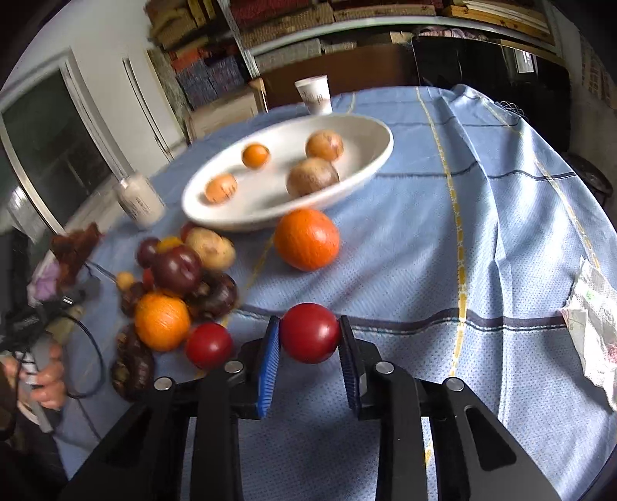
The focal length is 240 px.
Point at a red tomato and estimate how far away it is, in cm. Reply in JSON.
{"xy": [309, 331], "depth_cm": 10.8}
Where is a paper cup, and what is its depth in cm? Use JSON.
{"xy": [313, 89], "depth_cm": 40.4}
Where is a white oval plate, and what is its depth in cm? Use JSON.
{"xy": [262, 199], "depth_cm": 24.9}
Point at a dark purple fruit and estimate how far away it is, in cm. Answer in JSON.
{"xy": [146, 251], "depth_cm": 22.4}
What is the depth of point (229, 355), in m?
0.136
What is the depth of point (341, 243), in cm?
18.3
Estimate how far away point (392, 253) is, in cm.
16.2
